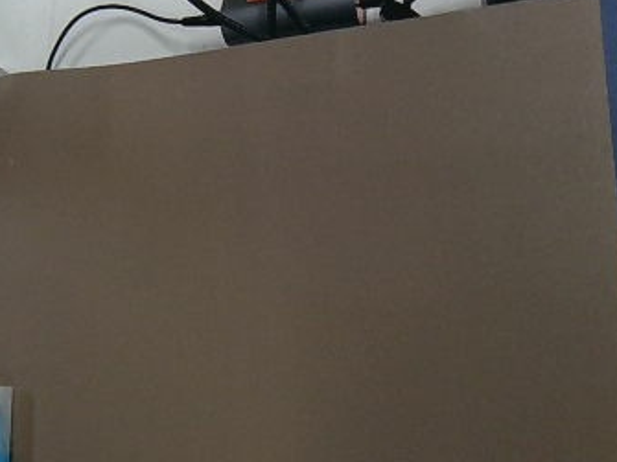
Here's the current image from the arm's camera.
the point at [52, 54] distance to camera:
25 in.
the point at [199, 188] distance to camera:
18 in.
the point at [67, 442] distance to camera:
18 in.
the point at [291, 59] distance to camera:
18 in.
